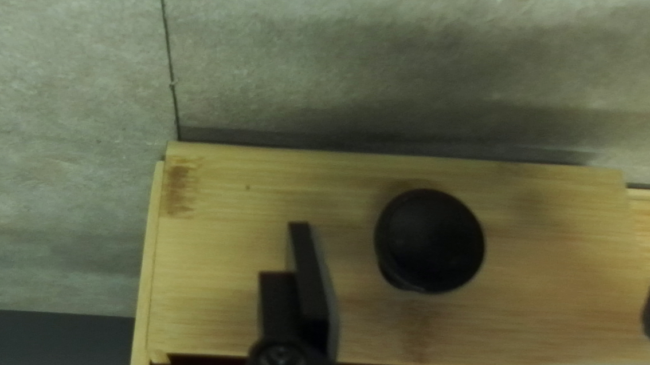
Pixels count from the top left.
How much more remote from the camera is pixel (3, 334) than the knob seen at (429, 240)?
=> Around 284 mm deeper.
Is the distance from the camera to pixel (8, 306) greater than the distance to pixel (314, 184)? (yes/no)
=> Yes.
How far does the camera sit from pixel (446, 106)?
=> Roughly 203 mm from the viewpoint.
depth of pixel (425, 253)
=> Approximately 193 mm.
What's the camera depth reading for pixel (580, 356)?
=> Depth: 202 mm.
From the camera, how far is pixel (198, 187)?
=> It's roughly 204 mm from the lens.
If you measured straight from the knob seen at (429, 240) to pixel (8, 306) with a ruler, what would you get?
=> About 385 mm apart.
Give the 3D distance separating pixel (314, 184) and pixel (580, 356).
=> Best guess: 99 mm.
